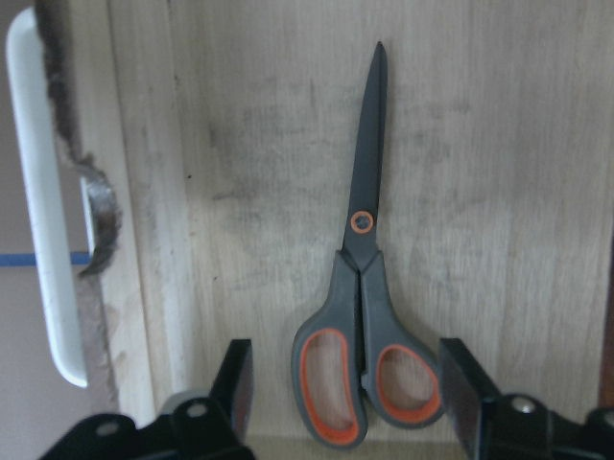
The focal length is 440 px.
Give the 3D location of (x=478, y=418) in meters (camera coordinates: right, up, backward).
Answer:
(0.044, -0.050, -0.117)

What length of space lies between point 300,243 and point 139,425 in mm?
109

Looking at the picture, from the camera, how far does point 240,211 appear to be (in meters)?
0.23

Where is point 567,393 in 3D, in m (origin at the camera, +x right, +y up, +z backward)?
(0.130, -0.083, -0.224)

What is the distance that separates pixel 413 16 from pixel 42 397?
0.38 meters

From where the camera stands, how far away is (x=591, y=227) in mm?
213

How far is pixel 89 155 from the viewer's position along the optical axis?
16.0 centimetres

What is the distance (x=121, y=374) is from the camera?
17.3 cm

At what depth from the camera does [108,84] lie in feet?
0.55

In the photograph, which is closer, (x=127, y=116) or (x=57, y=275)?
(x=127, y=116)

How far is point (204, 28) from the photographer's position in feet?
0.70

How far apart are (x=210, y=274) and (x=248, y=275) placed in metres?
0.02

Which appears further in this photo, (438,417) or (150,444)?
(438,417)

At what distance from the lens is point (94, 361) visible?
16.7cm

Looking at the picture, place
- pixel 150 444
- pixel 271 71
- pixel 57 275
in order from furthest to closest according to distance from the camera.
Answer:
pixel 271 71
pixel 57 275
pixel 150 444

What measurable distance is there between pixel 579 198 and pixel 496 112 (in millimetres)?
57

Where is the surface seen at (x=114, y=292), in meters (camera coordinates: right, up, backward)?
(-0.075, -0.024, -0.170)

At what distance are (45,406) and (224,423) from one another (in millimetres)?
330

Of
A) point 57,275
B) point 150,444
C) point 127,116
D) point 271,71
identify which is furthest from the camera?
point 271,71

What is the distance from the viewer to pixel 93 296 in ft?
0.54

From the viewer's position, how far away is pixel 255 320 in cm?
23.7

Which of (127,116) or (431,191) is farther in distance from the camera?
(431,191)

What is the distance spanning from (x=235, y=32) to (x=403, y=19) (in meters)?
0.08
